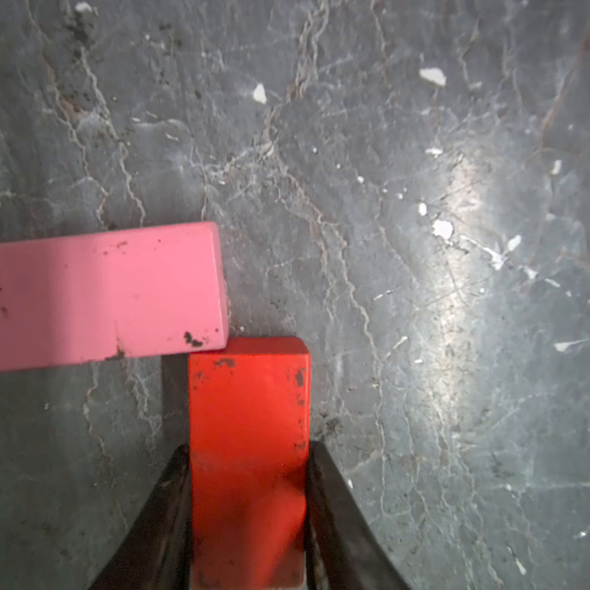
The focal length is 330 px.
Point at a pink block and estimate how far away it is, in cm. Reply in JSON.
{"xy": [73, 300], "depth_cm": 7.4}
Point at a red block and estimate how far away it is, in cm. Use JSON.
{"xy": [250, 382], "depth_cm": 7.1}
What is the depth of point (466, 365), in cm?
9.0
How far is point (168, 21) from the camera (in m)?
0.079
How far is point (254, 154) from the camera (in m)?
0.083
